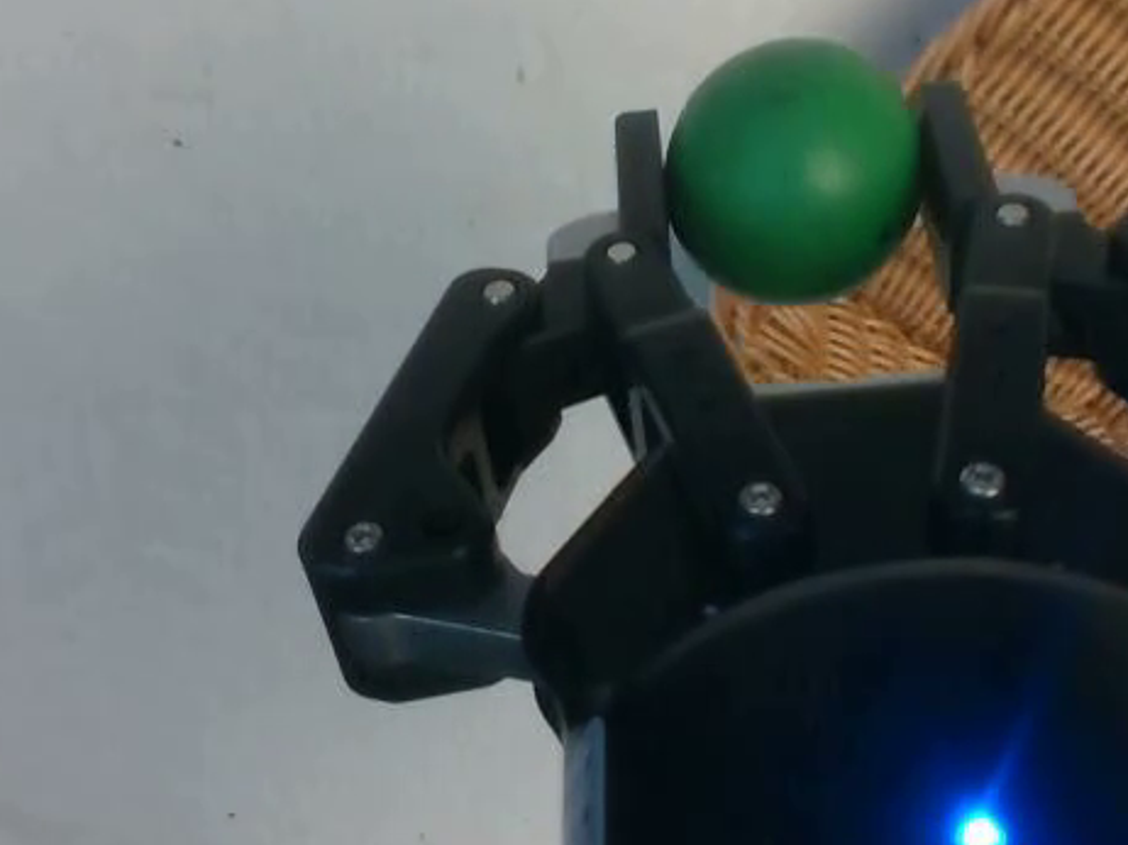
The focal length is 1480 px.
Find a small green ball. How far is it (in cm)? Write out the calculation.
Location: (794, 142)
Endpoints: (667, 170), (916, 170)
Size in pixels = 916 - 667 = 249 px
Real size ~ 3.4 cm
Distance = focal length * real size / size in pixels = 1480 * 3.4 / 249 = 20.2 cm
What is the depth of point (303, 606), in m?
0.600
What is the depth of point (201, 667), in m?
0.616
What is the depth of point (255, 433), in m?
0.552
